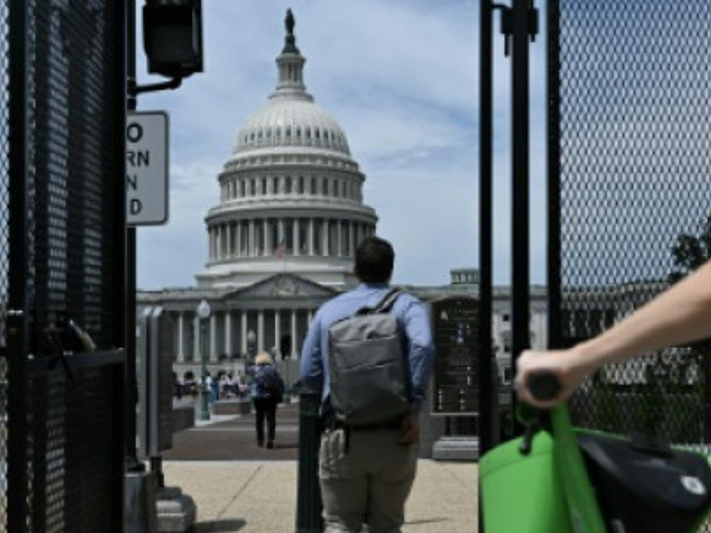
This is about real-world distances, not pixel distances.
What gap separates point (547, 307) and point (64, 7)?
5.87 feet

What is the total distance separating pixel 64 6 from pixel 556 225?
171 centimetres

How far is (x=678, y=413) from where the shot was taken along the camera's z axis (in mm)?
4860

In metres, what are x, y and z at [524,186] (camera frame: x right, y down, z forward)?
(0.56, -0.27, 4.68)

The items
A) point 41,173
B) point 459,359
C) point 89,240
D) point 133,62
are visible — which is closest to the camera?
point 41,173

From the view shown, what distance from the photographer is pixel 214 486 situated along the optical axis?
671 inches

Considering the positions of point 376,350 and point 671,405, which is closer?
point 671,405

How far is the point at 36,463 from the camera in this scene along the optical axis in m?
3.97

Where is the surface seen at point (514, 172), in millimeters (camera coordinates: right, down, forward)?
(525, -312, 4676)

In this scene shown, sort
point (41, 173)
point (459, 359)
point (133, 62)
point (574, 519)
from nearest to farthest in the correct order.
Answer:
point (574, 519) → point (41, 173) → point (133, 62) → point (459, 359)

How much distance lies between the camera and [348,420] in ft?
23.5

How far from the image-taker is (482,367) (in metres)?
4.71

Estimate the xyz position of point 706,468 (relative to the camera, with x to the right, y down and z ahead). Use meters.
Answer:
(0.52, 0.30, 2.10)

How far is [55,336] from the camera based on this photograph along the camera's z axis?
4.02 metres

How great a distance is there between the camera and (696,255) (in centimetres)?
479

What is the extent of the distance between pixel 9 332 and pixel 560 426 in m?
1.99

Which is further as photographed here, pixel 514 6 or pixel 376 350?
pixel 376 350

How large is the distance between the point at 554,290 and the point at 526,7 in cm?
96

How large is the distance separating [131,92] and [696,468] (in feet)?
26.5

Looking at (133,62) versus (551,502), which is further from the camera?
(133,62)

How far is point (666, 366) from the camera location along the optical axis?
487 centimetres

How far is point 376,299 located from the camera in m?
7.42

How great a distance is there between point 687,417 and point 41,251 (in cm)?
228
